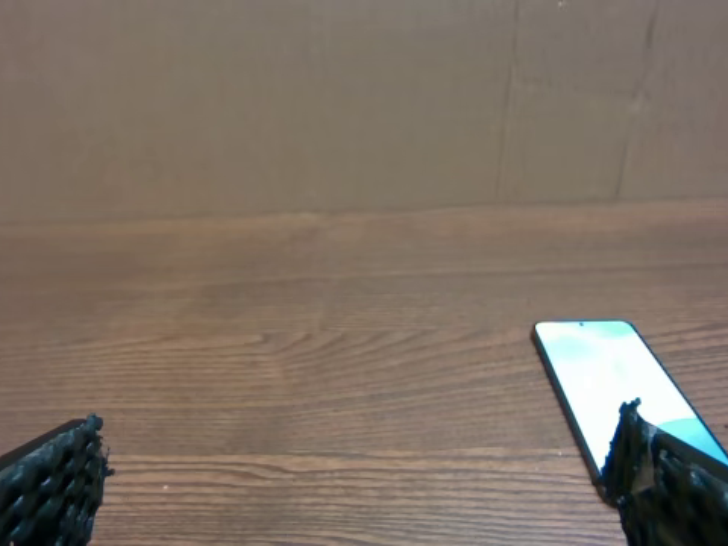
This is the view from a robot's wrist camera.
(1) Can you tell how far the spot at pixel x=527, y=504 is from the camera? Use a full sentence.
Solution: The camera sees the spot at pixel x=527, y=504 at a depth of 26.7 centimetres.
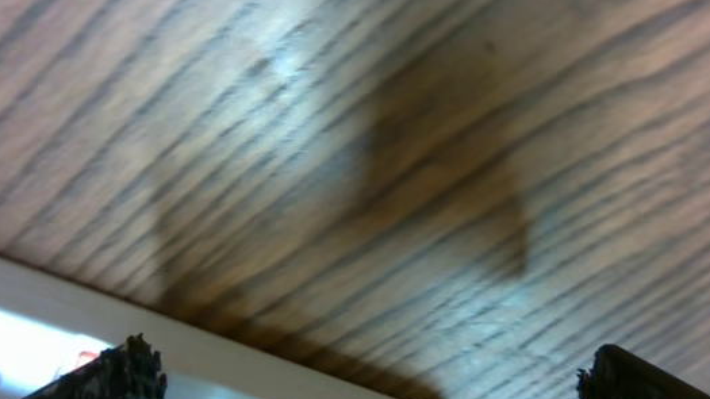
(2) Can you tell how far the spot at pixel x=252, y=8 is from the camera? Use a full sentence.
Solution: The camera sees the spot at pixel x=252, y=8 at a depth of 9.9 centimetres.
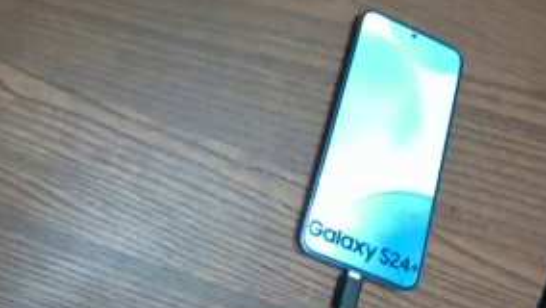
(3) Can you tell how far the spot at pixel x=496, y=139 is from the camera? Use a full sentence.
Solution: The camera sees the spot at pixel x=496, y=139 at a depth of 42.3 centimetres.
